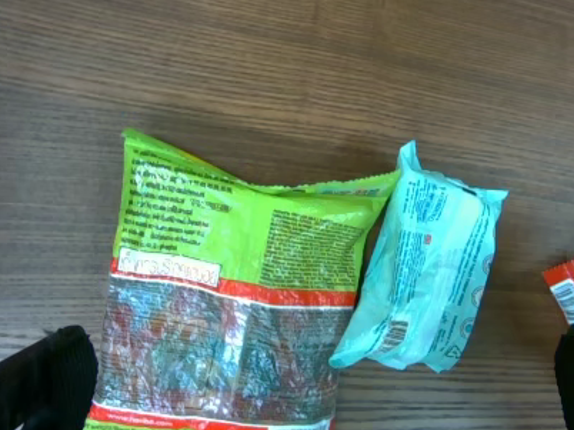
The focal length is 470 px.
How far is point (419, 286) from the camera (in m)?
0.25
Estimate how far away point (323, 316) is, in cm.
24.3
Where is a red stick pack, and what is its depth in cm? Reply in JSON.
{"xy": [570, 279], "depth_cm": 30.7}
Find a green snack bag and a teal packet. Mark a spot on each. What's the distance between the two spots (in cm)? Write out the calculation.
Green snack bag: pixel (236, 257), depth ≈ 22.9 cm
Teal packet: pixel (427, 276), depth ≈ 25.0 cm
Offset across the image ≈ 10.0 cm
Depth offset = 25.0 − 22.9 = 2.1 cm
Distance = √(offset across the image² + depth offset²) = √(10.0² + 2.1²) = 10.2 cm
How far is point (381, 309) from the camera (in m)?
0.24
